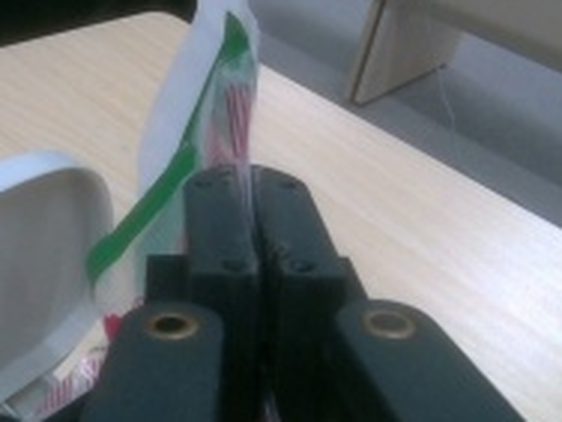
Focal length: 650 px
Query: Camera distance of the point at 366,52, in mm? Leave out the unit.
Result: 1895
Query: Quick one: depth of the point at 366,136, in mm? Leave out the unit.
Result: 577
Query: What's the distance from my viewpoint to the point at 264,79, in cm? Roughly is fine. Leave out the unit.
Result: 62
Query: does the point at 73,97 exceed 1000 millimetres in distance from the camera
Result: Nope.
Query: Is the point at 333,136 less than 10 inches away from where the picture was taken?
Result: Nope.
